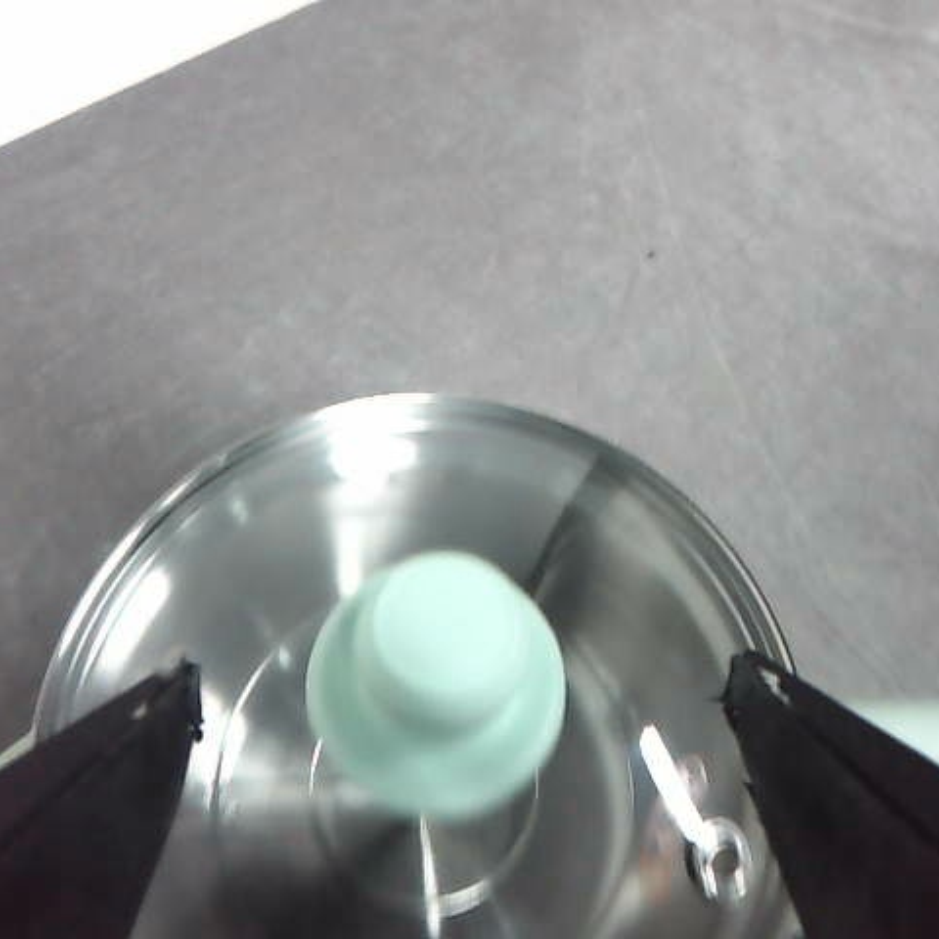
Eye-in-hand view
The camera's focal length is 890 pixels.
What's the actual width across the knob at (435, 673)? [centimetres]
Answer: 4.8 cm
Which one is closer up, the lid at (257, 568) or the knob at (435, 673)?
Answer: the knob
